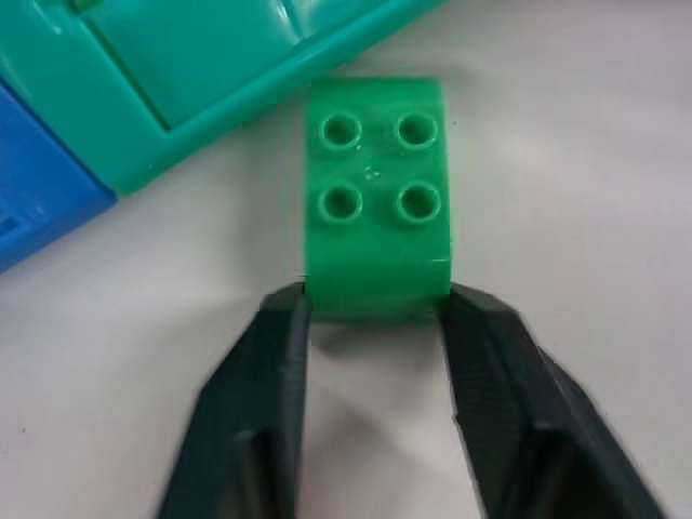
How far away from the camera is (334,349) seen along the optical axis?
10.1 centimetres

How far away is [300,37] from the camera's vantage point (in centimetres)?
8.4

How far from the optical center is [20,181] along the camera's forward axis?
87mm

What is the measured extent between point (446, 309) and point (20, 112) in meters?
0.095

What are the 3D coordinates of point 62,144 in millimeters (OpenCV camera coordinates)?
(-58, -24, 86)

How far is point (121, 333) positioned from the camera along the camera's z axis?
11.6 centimetres

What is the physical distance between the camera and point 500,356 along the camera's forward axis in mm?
70

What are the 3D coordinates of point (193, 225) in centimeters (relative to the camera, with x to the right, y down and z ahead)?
(-4.1, -1.0, 11.4)

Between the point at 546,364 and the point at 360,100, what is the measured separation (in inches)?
2.48

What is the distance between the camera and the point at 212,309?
0.110m

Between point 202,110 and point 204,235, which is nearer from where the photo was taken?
point 202,110

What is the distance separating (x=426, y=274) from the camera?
0.089 meters

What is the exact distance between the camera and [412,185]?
86 millimetres

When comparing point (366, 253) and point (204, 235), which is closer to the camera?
point (366, 253)

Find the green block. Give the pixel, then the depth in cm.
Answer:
(376, 207), 8.8 cm

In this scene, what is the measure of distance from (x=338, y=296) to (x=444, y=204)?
3.0cm
